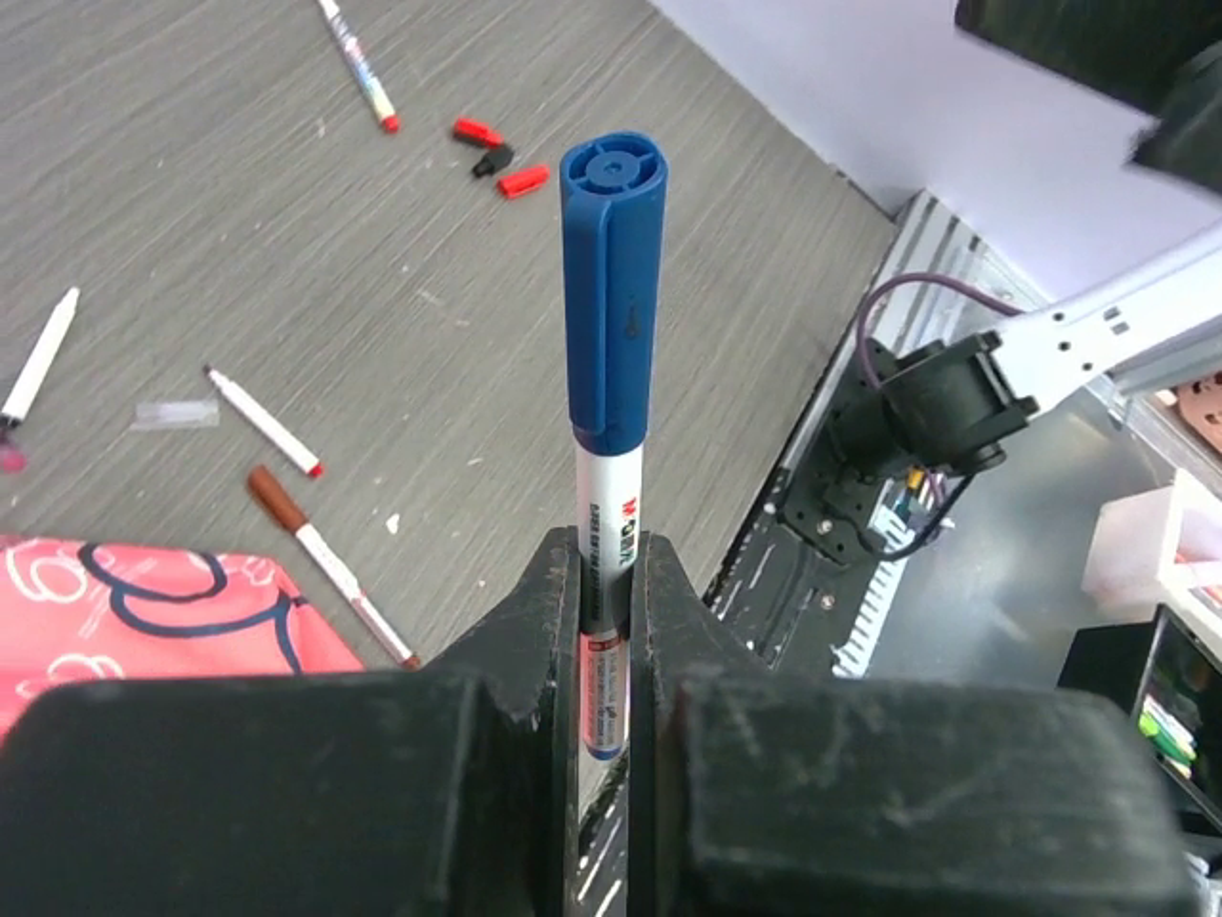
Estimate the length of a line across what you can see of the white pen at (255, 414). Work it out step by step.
Real size ≈ 9.0 cm
Opposite edges: (204, 366), (320, 474)
Size in pixels = √((320 − 204)² + (474 − 366)²) = 158 px
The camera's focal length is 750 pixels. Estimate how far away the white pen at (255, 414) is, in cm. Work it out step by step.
Distance from the camera = focal length × real size / size in pixels = 750 × 9.0 / 158 = 42.7 cm
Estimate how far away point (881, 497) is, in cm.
59.2
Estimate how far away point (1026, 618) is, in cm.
62.2
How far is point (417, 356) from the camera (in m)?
0.48
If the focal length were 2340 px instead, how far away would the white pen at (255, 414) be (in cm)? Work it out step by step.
Distance from the camera = focal length × real size / size in pixels = 2340 × 9.0 / 158 = 133.3 cm
